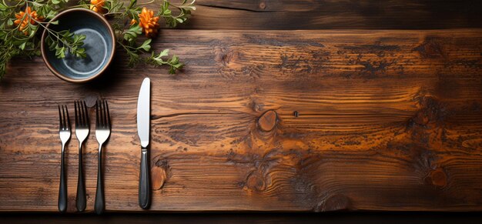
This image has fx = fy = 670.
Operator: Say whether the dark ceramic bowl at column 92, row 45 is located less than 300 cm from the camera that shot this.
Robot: yes
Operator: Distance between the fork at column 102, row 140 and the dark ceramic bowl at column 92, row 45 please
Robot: roughly 16.9 cm
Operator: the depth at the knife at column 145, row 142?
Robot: roughly 114.7 cm
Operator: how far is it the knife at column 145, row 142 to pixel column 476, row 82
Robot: roughly 59.3 cm
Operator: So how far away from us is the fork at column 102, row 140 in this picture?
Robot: roughly 115.3 cm
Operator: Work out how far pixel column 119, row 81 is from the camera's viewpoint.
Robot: roughly 117.7 cm
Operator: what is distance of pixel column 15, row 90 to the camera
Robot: roughly 117.9 cm
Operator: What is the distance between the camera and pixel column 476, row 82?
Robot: roughly 118.0 cm
